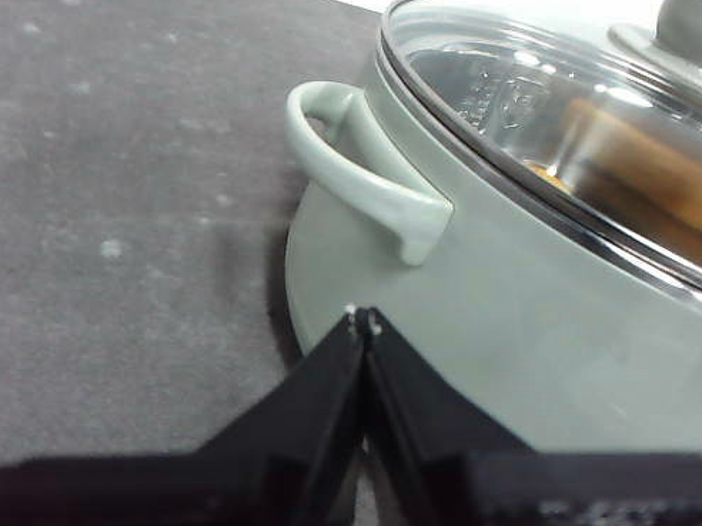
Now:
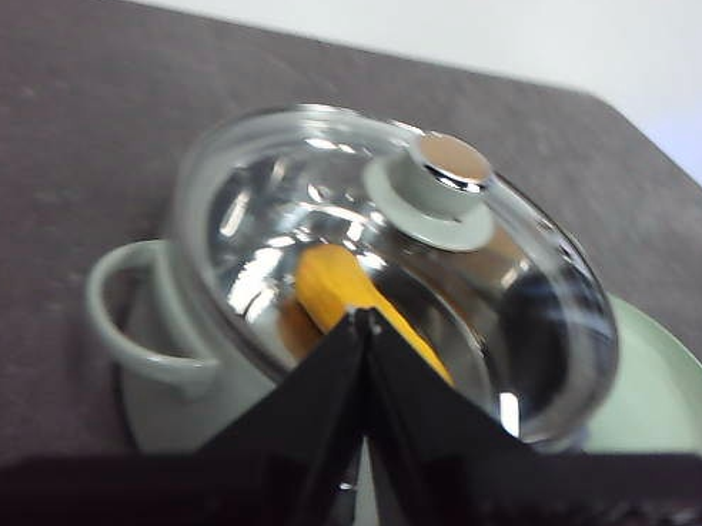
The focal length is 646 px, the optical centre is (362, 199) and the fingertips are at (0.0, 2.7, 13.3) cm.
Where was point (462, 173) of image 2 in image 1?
out of view
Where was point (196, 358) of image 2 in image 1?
[425, 194]
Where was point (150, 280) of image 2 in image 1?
[352, 122]
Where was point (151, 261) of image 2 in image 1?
[351, 105]
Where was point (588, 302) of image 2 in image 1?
out of view
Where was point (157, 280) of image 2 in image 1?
[360, 122]
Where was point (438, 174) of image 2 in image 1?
out of view
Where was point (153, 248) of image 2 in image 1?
[351, 92]
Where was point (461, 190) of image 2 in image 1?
out of view
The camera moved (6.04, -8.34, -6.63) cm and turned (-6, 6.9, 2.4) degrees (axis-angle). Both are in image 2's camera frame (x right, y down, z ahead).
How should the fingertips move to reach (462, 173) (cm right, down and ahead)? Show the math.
Match in image 1: out of view, so can't triangulate
Depth by eye ≈ 29.7 cm
Right of the camera = (x - centre x) × depth / focal length = (462 - 362) × 29.7 / 646 = 4.6 cm
Down from the camera = (y - centre y) × depth / focal length = (173 - 199) × 29.7 / 646 = -1.2 cm
From the fingertips = (right, down, depth) - fingertips = (4.6, -1.2, 29.7) - (0.0, 2.7, 13.3) = (4.6, -3.9, 16.4) cm
Would the fingertips close on that exact spot? no
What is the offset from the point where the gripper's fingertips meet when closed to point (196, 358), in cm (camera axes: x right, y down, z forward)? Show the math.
Match in image 1: (425, 194)
Lens distortion: small
With the camera's turn undone = (425, 194) rotated by (6, -6.9, -2.4) degrees = (345, 125)
Shift in y = 125 - 358 = -233 px
Pixels from centre = 125 - 199 = -74 px
Depth = (focal length × move down - pixels from centre × move ahead) / shift = (646 × (-8.34) - (-74) × (-6.63)) / (-233) = (-5387.64 - 490.62) / (-233) = -5878.26 / (-233) = 25.2 cm
Right of the camera = (x - centre x) × depth / focal length = (196 - 362) × 25.2 / 646 = -6.5 cm
Down from the camera = (y - centre y) × depth / focal length = (358 - 199) × 25.2 / 646 = 6.2 cm
From the fingertips = (right, down, depth) - fingertips = (-6.5, 6.2, 25.2) - (0.0, 2.7, 13.3) = (-6.5, 3.5, 11.9) cm
Would the fingertips close on that exact spot? no
